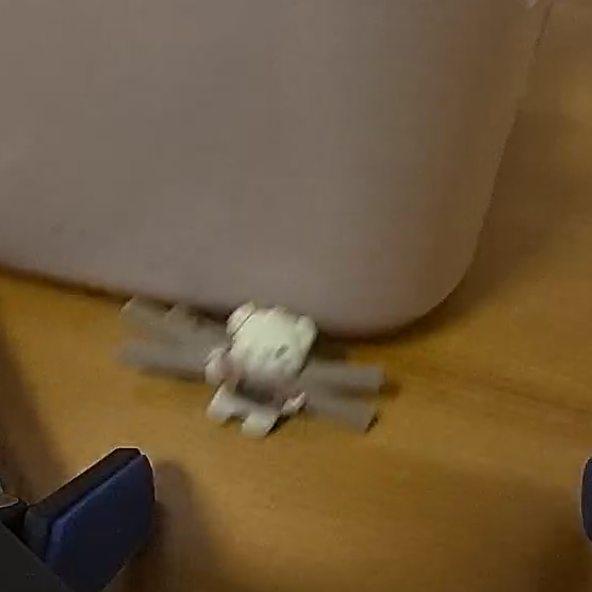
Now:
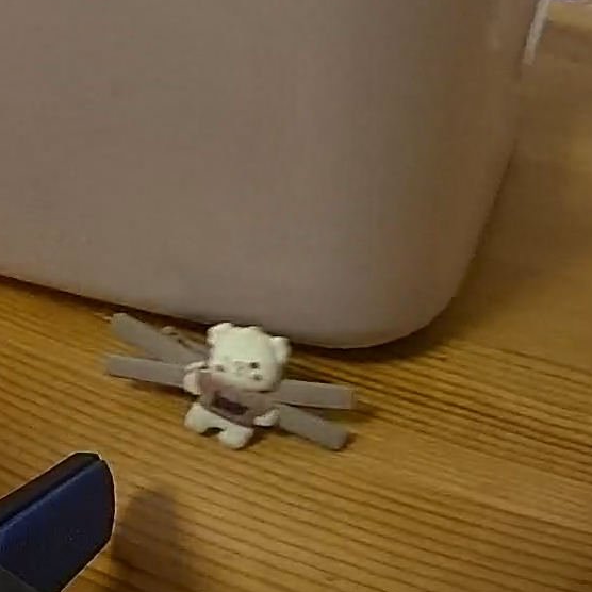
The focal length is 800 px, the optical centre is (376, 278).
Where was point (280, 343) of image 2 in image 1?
[306, 325]
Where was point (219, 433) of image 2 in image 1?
[243, 420]
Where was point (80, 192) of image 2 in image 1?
[80, 179]
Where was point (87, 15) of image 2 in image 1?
out of view
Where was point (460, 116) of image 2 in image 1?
[492, 97]
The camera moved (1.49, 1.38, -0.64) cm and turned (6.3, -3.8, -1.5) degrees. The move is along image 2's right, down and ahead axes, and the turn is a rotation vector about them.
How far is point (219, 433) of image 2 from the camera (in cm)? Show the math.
Match in image 1: (243, 420)
Lens distortion: small
Without the rotation = (243, 420) rotated by (-6.3, 3.8, 1.5) degrees = (289, 508)
Disparity in y = 508 - 433 = 75 px
Pixels from centre = 508 - 278 = 230 px
Depth = (focal length · move down - pixels from centre · move ahead) / disparity = (800 · 1.38 - 230 · (-0.64)) / 75 = (1104 - (-147.2)) / 75 = 1251.2 / 75 = 16.7 cm
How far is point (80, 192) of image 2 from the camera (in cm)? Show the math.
Match in image 1: (80, 179)
Lens distortion: too large to triangulate
Depth by eye ≈ 16.0 cm
